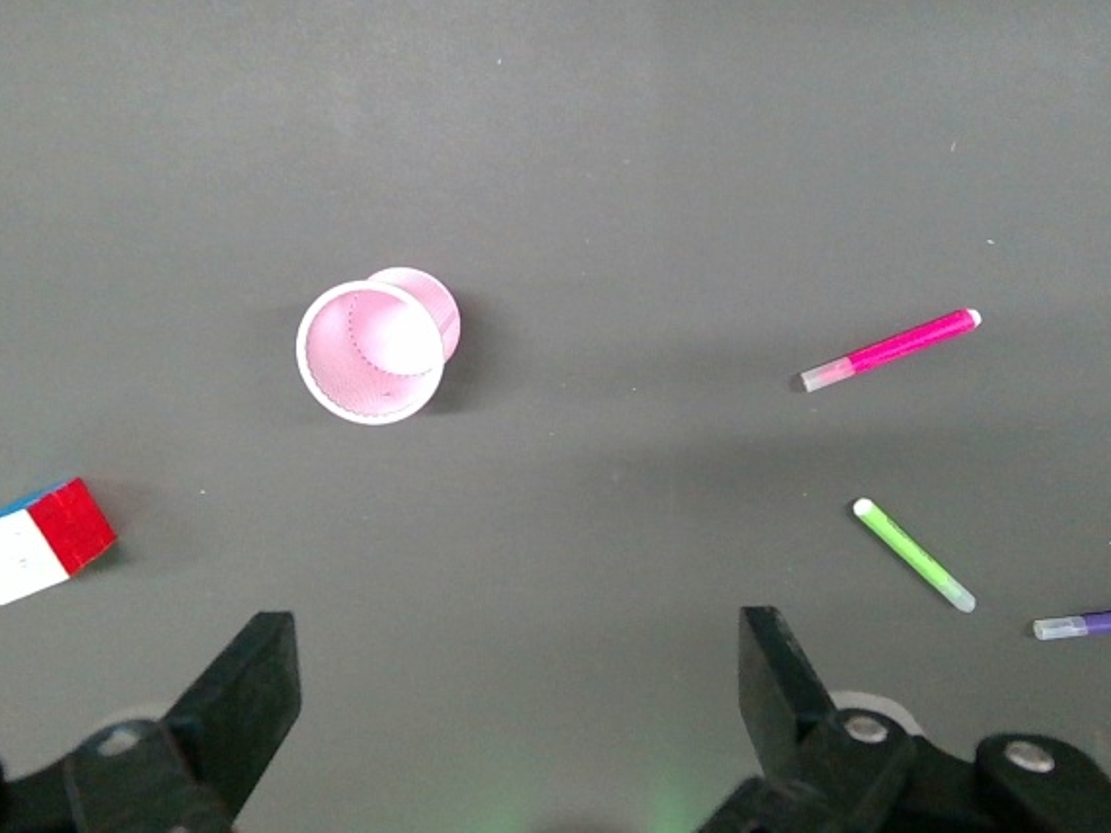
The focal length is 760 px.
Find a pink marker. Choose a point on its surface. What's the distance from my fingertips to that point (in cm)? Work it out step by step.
Where the fingertips would meet: at (521, 659), depth ~ 16.4 cm
Pink marker: at (889, 348), depth ~ 55.1 cm
Forward = object depth - fingertip depth = 55.1 - 16.4 = 38.7 cm
Right of the fingertips ~ 24.5 cm
Down from the fingertips ~ -8.1 cm
Distance = sqrt(forward**2 + right**2 + down**2) = sqrt(38.7**2 + 24.5**2 + (-8.1)**2) = 46.5 cm
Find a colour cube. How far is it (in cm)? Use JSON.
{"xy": [34, 541], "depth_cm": 53.6}
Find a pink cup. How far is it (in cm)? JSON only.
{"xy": [377, 352], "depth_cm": 55.2}
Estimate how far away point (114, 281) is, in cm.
54.6
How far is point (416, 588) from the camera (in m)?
0.609
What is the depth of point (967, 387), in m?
0.565
